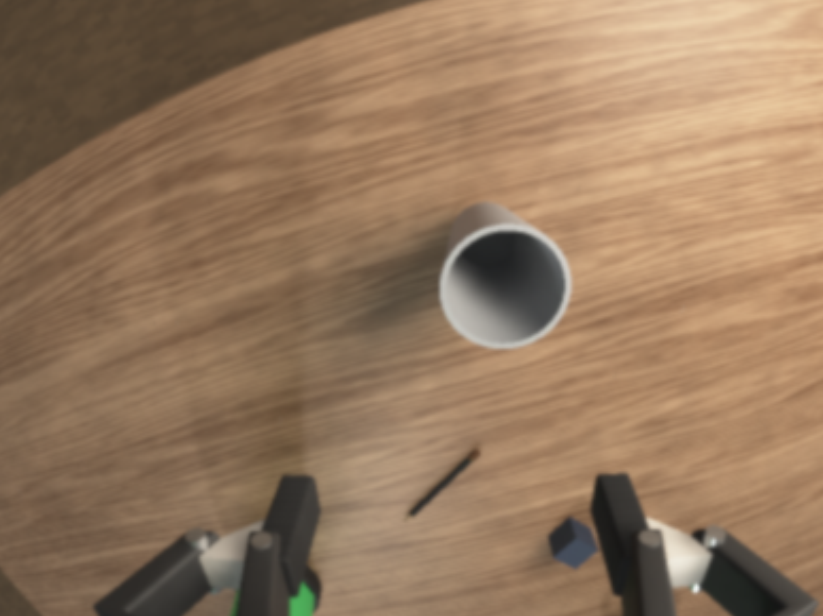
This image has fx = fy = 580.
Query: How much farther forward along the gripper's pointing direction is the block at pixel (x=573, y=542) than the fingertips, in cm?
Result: about 26.4 cm
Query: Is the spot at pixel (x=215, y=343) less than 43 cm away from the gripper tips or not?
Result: yes
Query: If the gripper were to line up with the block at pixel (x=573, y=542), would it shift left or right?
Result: right
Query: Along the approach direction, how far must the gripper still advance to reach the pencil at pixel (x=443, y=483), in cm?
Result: about 28.2 cm
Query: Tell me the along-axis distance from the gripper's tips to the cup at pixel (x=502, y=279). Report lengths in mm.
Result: about 257 mm
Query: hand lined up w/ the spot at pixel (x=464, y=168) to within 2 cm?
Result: no
